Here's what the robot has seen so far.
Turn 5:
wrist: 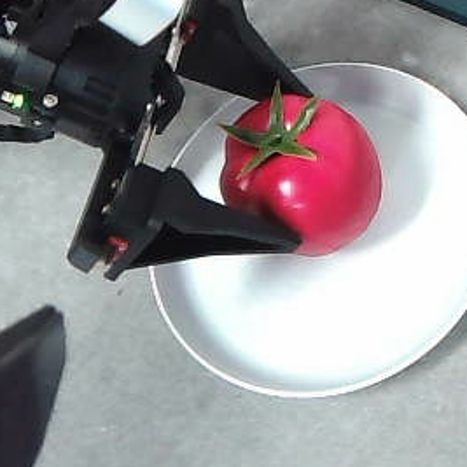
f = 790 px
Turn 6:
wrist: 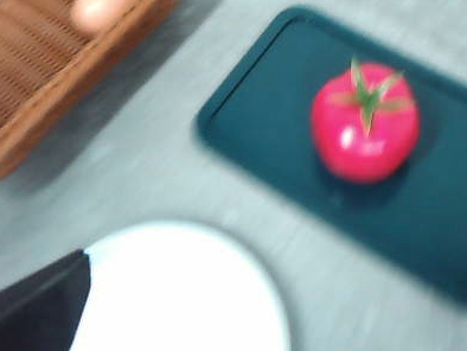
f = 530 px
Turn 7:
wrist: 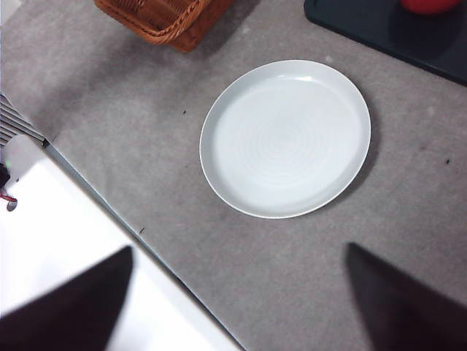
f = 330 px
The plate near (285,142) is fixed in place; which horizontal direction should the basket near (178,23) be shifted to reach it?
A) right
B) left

A

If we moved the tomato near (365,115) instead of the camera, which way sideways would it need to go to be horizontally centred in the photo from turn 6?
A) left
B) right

A

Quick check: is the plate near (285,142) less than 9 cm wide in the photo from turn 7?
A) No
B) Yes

A

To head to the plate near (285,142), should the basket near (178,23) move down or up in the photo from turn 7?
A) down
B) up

A

